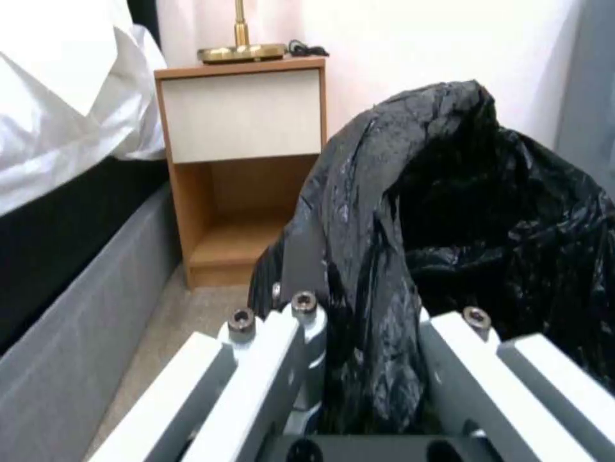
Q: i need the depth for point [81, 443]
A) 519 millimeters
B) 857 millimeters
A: A
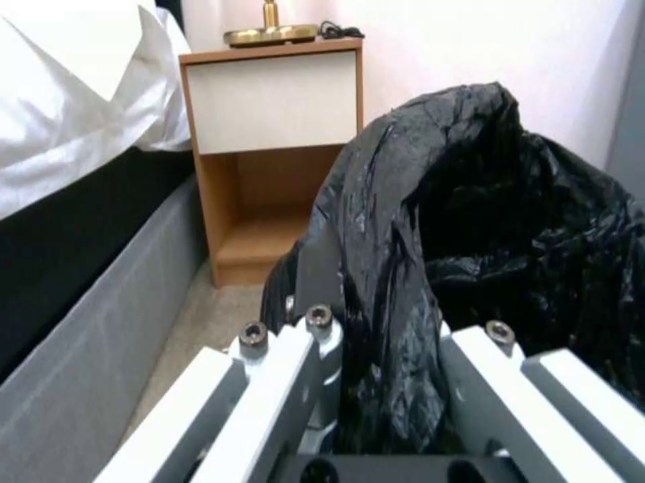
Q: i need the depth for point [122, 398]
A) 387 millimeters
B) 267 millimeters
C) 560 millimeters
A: C
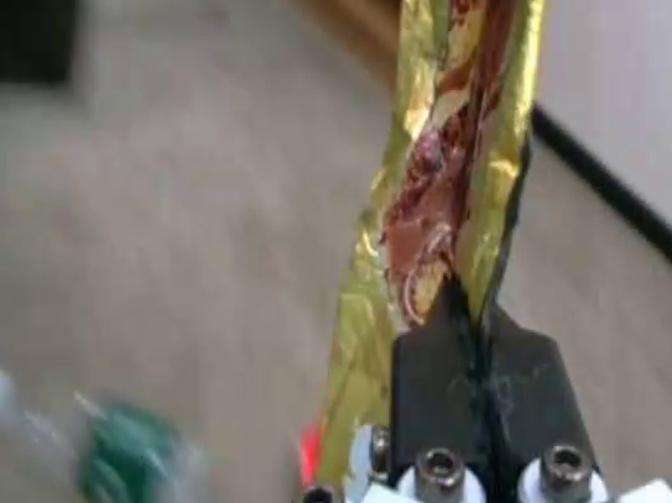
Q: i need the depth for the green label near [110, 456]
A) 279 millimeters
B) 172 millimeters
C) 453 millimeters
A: C
